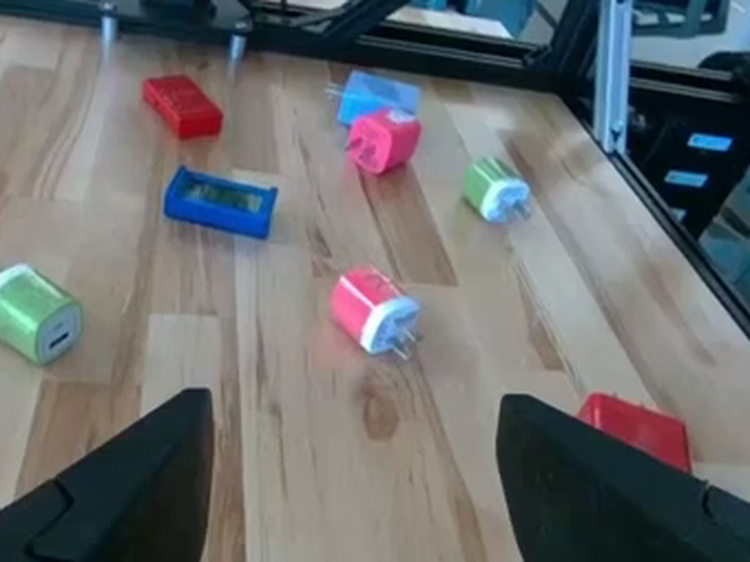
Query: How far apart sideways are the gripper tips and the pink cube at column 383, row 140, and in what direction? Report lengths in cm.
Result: 5.1cm right.
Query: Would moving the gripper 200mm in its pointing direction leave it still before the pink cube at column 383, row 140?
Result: Yes.
